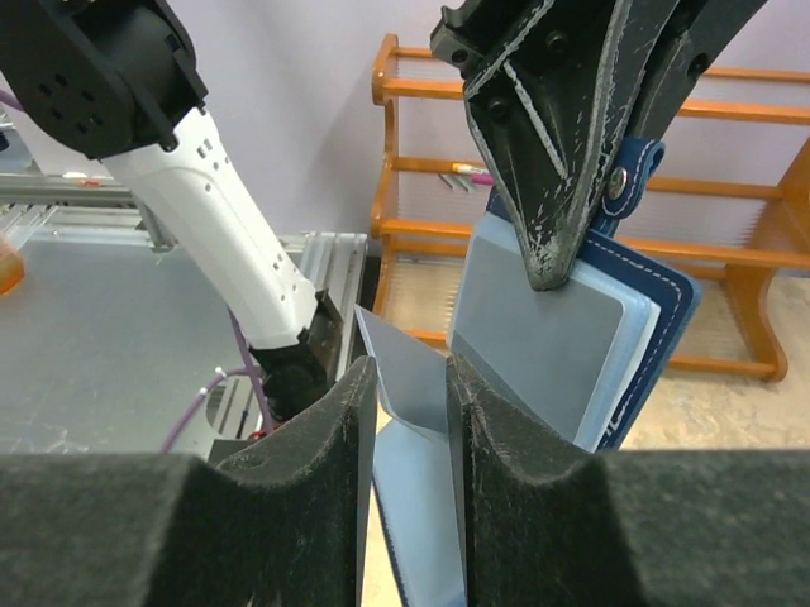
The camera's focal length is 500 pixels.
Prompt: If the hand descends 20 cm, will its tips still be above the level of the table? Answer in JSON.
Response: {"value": true}

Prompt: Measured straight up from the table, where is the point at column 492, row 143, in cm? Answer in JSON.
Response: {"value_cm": 39.6}

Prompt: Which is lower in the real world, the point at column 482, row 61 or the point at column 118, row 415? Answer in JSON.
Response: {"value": "point at column 118, row 415"}

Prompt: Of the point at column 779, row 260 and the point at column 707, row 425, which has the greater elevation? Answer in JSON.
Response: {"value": "point at column 779, row 260"}

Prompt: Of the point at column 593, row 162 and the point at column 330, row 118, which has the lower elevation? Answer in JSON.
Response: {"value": "point at column 330, row 118"}

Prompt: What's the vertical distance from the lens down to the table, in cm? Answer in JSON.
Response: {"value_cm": 48.5}

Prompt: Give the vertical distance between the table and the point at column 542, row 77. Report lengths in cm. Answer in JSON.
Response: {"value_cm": 41.7}

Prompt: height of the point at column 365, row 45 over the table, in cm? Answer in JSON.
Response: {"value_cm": 27.9}

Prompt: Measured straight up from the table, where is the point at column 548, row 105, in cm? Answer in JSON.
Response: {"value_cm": 41.2}

